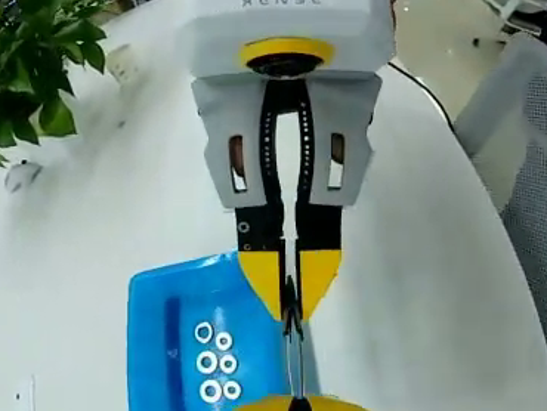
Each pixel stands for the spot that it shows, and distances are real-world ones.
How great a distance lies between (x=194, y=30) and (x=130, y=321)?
0.227 metres

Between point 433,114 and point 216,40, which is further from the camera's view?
point 433,114

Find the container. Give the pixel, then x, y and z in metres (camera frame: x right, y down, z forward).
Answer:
(161, 404), at (-0.099, 0.162, 0.212)

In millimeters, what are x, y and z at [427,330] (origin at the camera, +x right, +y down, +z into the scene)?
(126, 99, 216)

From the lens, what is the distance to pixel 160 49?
682mm

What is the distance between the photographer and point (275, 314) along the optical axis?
6.33 inches

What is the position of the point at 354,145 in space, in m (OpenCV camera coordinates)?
(0.036, -0.028, 0.139)

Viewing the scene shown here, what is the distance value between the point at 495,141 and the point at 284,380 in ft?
1.132

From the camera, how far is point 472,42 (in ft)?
5.593

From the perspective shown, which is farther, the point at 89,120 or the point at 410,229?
the point at 89,120

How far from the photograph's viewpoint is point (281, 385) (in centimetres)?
21.6

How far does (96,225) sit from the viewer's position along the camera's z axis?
374 millimetres

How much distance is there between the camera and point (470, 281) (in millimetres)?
229

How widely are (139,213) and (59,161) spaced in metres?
0.311

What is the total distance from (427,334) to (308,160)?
177 millimetres

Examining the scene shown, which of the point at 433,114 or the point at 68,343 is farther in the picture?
the point at 433,114

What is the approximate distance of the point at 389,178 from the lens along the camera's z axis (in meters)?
0.311

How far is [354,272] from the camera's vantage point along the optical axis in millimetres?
261

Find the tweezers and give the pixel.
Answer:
(291,345)
